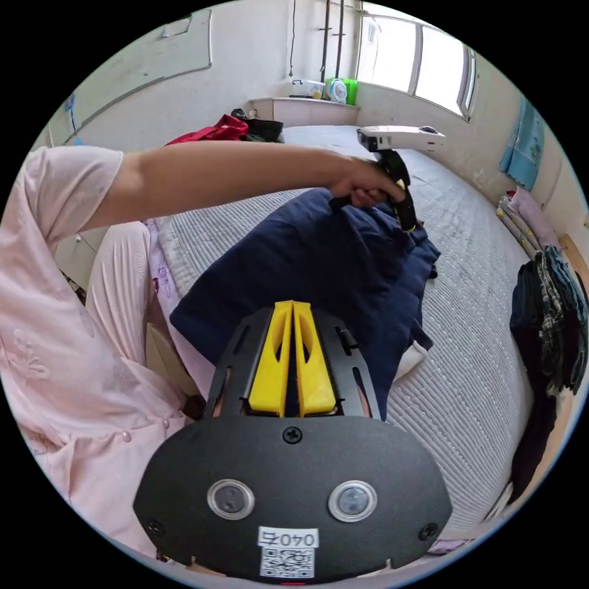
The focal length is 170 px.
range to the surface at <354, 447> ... 3.9 cm
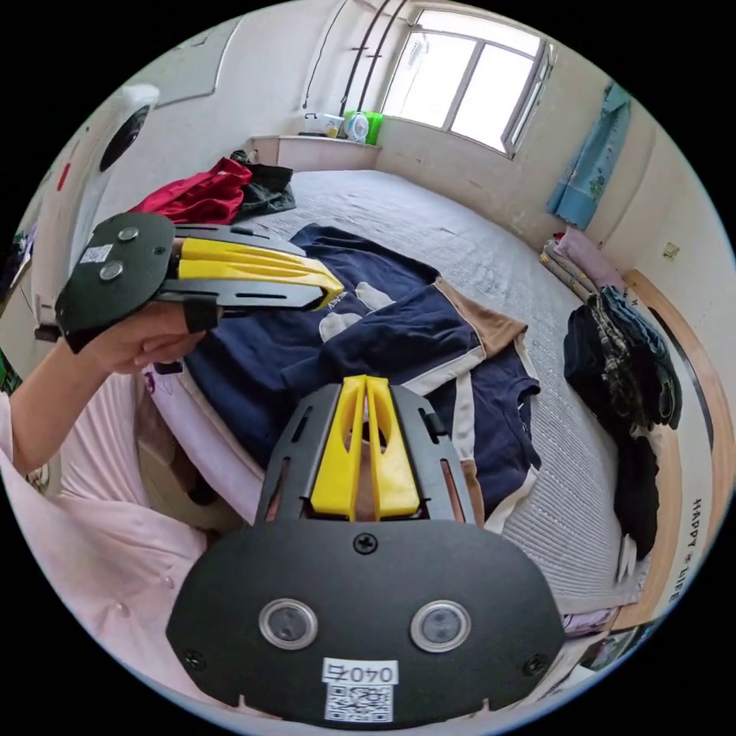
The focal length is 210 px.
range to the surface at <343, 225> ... 52.7 cm
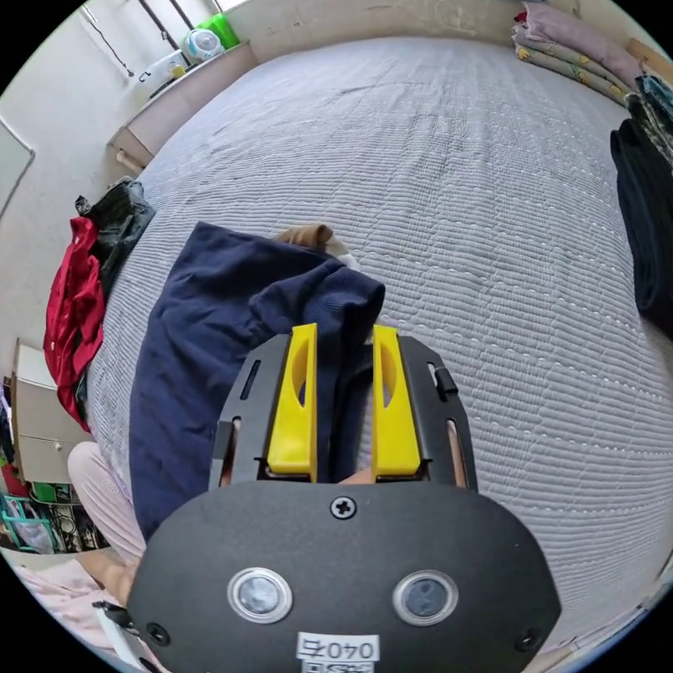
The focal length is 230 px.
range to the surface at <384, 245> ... 23.7 cm
